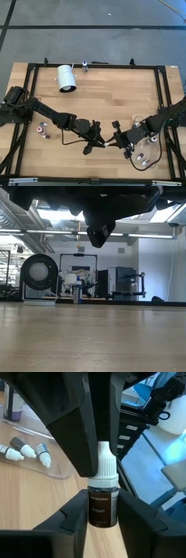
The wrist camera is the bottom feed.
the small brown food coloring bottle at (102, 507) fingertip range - 1.7 cm
